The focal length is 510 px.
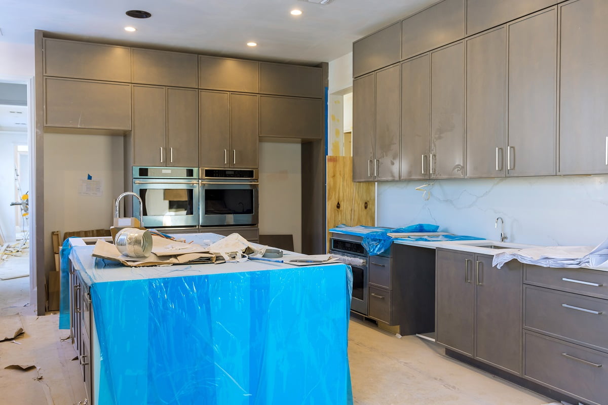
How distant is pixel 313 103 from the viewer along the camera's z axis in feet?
19.6

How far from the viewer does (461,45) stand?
3.80 m

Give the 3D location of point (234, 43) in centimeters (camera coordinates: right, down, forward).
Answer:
(-71, -162, 525)

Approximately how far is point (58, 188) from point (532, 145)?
4617 mm

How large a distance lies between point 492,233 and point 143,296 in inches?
110

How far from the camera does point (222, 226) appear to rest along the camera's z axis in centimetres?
552

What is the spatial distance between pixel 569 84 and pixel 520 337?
5.02 ft

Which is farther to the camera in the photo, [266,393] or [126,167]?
[126,167]

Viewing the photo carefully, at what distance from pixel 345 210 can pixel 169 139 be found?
1948mm

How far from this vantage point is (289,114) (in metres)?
5.83

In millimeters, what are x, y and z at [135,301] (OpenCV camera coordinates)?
(-692, 408, 2102)

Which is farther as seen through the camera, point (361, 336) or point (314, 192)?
point (314, 192)

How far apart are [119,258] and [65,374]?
145cm

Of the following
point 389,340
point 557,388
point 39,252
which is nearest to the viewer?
point 557,388

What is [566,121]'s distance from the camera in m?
3.05

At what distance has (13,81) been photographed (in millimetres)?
5137

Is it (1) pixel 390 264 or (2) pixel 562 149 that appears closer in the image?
(2) pixel 562 149

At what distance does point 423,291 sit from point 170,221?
2618 mm

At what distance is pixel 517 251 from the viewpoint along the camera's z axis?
10.1 ft

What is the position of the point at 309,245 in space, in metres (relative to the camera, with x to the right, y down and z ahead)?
(0.07, 0.53, 6.34)

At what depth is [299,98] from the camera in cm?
589

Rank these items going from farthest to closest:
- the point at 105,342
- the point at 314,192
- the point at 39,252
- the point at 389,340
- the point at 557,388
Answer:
1. the point at 314,192
2. the point at 39,252
3. the point at 389,340
4. the point at 557,388
5. the point at 105,342

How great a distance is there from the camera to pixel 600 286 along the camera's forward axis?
2.61 metres
